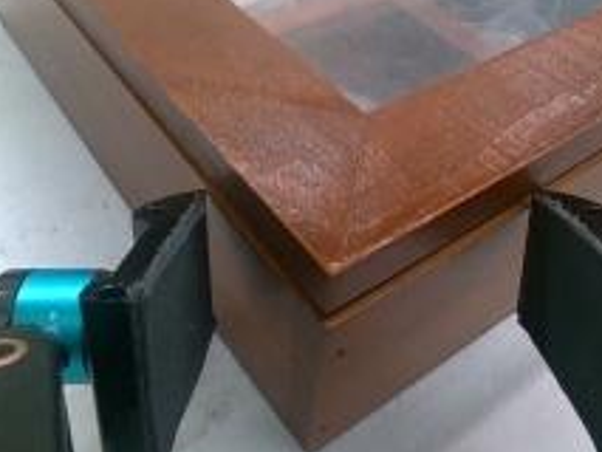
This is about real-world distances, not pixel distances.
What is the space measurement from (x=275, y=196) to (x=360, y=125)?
0.015 metres

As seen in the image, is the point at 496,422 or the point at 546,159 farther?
the point at 496,422

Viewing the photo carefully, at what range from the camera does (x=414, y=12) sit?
141mm

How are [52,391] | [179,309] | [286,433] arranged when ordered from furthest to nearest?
1. [286,433]
2. [179,309]
3. [52,391]

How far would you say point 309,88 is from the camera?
90mm

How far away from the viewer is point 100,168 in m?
0.172

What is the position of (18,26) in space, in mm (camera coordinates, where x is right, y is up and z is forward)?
(-87, 61, 190)

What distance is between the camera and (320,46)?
13.3 cm

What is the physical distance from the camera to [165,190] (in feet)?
0.370

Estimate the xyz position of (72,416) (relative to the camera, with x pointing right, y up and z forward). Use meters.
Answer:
(-0.043, -0.036, 0.115)

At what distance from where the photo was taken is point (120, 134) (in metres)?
0.128

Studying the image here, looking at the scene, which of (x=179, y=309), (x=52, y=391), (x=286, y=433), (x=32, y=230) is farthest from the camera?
(x=32, y=230)

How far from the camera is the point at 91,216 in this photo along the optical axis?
16.1 centimetres

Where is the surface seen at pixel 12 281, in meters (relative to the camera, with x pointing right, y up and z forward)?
(-0.037, -0.007, 0.079)

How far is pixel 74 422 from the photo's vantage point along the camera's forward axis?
0.114 m

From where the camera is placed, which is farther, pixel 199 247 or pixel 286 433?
pixel 286 433

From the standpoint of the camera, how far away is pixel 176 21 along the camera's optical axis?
10.0cm

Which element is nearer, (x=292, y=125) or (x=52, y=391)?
(x=52, y=391)

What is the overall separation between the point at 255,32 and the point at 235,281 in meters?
0.040

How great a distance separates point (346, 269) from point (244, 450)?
62mm

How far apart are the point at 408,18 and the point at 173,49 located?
2.57 inches

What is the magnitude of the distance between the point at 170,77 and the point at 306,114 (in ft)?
0.070
